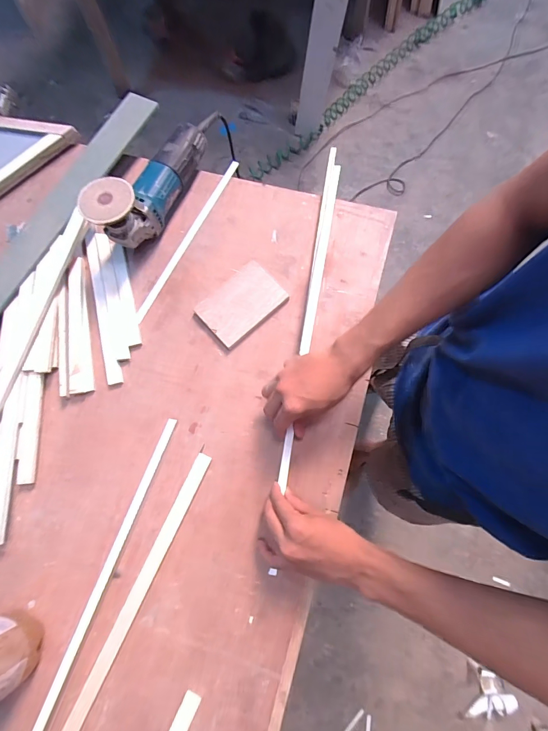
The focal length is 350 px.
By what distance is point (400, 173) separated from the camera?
65.14 inches

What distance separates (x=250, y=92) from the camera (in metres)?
1.69

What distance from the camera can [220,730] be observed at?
0.43m

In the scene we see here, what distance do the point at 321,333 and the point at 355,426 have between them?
0.496 feet

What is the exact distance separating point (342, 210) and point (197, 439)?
448 mm

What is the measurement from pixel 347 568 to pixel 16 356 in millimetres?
552

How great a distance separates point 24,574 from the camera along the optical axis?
484 mm

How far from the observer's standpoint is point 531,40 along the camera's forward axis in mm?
1928

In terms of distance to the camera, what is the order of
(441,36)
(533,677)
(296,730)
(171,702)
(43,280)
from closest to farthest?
(533,677)
(171,702)
(43,280)
(296,730)
(441,36)

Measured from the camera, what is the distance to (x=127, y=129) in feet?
2.04

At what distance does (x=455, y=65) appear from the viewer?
73.90 inches

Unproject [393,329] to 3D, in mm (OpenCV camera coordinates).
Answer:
(133, -40, 389)

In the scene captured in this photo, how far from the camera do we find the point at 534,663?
0.28 meters

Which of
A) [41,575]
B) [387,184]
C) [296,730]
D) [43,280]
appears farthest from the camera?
[387,184]

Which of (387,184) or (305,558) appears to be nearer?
(305,558)

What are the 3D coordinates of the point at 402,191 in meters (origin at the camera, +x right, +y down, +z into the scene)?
(0.598, -0.813, 1.631)

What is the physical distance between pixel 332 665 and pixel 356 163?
6.661 ft

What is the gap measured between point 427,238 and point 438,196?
236 mm

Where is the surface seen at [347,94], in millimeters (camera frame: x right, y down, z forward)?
(370, -1367, 1766)

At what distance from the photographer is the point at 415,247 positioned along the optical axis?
1.55m

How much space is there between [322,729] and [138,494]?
1.23 m

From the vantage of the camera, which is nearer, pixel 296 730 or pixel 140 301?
pixel 140 301

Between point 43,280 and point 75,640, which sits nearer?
point 75,640
